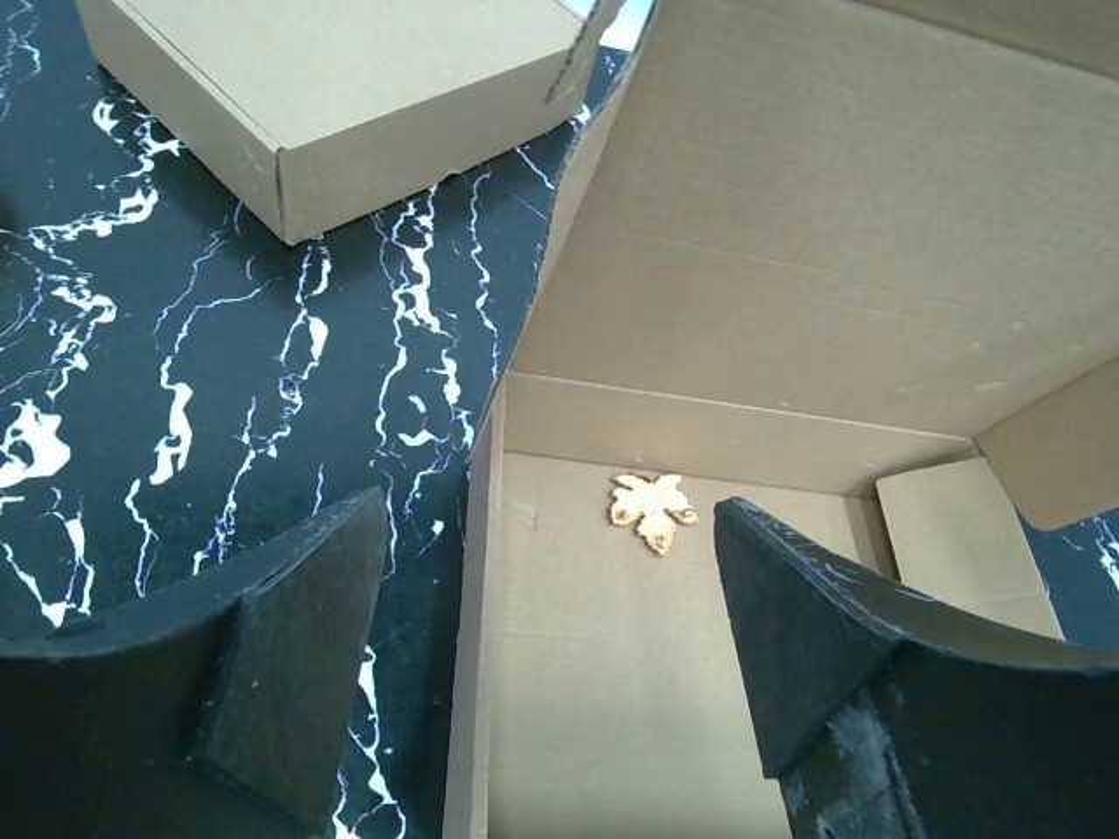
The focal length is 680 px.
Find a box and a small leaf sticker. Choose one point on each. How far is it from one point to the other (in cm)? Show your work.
Box: at (829, 289), depth ≈ 24.7 cm
Small leaf sticker: at (647, 502), depth ≈ 34.6 cm
Gap in the image plane ≈ 10.4 cm
Depth gap = 34.6 − 24.7 = 9.9 cm
Distance = √(gap in the image plane² + depth gap²) = √(10.4² + 9.9²) = 14.4 cm
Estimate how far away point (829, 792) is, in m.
0.091
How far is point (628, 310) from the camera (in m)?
0.254
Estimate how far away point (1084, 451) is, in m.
0.298
